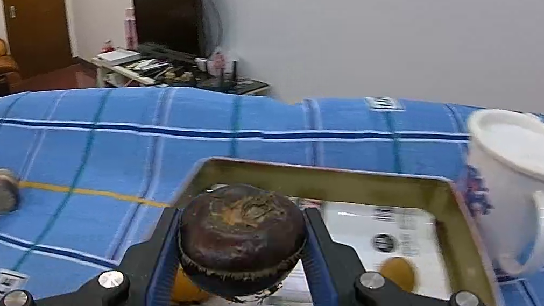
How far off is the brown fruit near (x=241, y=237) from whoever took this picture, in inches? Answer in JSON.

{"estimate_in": 3.9}

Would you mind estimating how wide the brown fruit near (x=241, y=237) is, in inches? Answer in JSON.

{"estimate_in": 1.6}

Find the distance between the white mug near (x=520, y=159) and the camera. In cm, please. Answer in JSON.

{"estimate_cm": 15.0}

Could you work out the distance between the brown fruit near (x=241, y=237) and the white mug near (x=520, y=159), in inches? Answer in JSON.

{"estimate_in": 7.2}

